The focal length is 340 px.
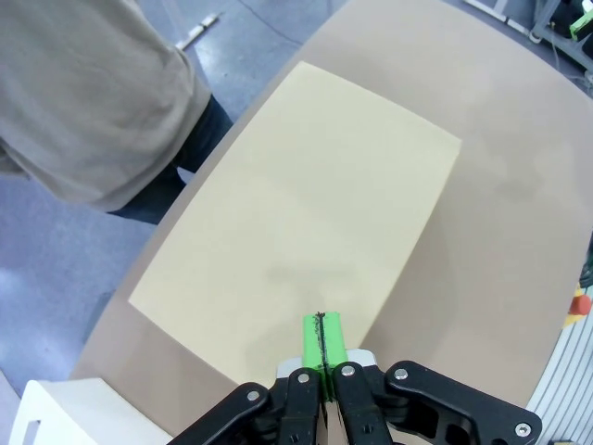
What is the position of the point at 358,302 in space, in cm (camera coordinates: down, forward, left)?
(6.8, 30.0, -5.6)

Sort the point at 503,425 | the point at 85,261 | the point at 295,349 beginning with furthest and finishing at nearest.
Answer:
the point at 85,261 → the point at 295,349 → the point at 503,425

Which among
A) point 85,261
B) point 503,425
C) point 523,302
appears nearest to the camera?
point 503,425

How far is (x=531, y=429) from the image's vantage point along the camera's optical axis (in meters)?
0.06

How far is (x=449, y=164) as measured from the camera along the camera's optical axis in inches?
12.99

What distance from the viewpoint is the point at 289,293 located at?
1.003 ft

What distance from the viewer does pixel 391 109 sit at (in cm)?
34.8

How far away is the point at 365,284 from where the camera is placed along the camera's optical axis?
30.5cm

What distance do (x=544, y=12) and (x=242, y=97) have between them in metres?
1.91

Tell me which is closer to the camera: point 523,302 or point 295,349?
point 295,349

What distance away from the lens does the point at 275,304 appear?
30.4 centimetres

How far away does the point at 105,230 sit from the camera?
1.50 meters

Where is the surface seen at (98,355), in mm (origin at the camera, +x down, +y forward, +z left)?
(191, 418, 297)

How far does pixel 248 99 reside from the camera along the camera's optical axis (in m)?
1.54

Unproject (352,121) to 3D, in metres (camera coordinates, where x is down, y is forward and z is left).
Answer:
(-0.114, 0.346, -0.059)

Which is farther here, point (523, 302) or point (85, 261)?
point (85, 261)

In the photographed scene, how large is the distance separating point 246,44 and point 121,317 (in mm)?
1645

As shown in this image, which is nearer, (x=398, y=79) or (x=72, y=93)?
(x=72, y=93)

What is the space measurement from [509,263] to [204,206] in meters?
0.41

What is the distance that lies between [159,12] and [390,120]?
7.001 ft

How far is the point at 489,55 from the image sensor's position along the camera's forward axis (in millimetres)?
507

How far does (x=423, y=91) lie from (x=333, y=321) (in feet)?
1.57

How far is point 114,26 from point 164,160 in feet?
0.91
